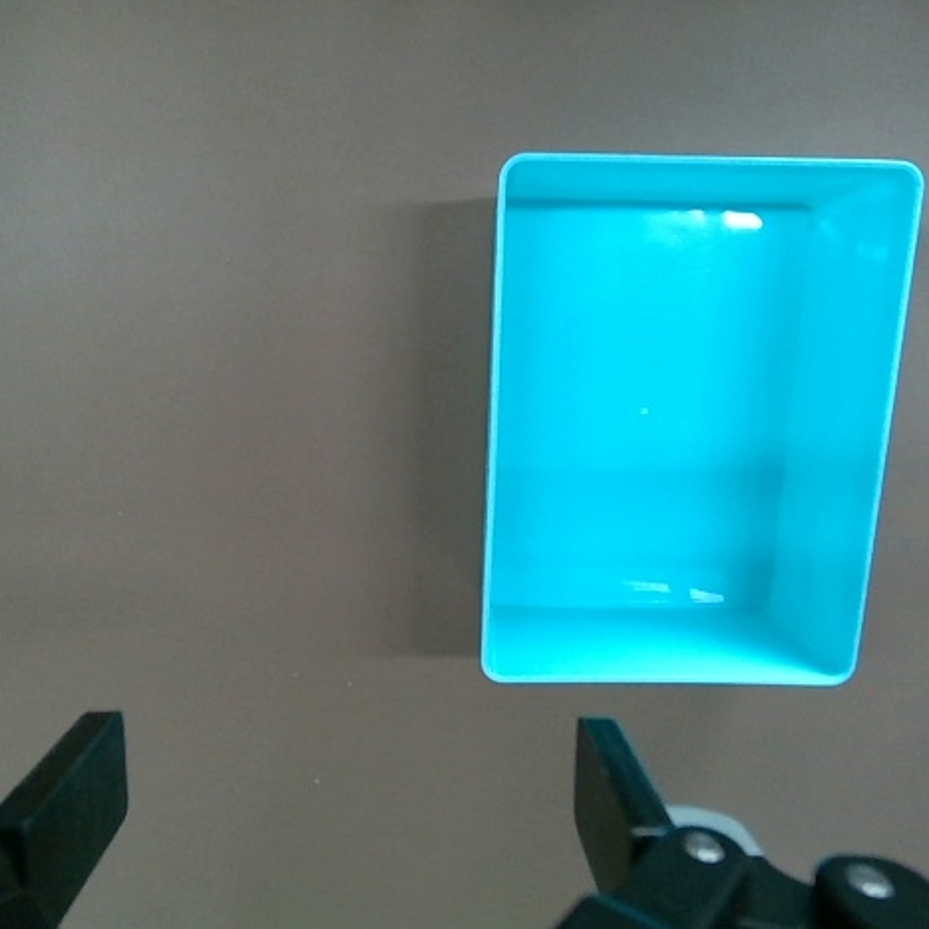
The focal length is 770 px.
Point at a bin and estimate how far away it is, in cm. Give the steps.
Pixel: (695, 166)
Edges: (490, 414), (890, 428)
Span in pixels = √((890 − 490)² + (428 − 414)²) = 400 px
Actual span ≈ 25.0 cm
Depth = focal length × actual span / span in pixels = 770 × 25.0 / 400 = 48.1 cm
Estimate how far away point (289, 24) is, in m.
0.507
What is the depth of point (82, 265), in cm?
53.7
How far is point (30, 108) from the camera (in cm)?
51.8
